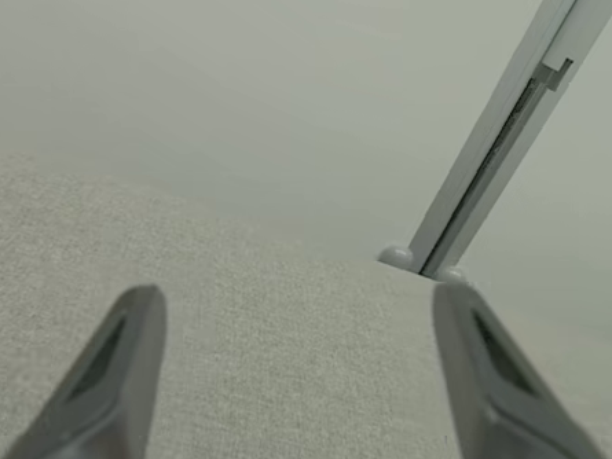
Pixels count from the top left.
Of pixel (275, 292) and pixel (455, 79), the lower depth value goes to pixel (275, 292).
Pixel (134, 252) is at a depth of 13 in.
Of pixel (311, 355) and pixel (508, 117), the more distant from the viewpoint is pixel (508, 117).
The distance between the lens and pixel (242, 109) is 27 in.
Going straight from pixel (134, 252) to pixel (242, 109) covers 15 in.
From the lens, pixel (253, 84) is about 26 in away.
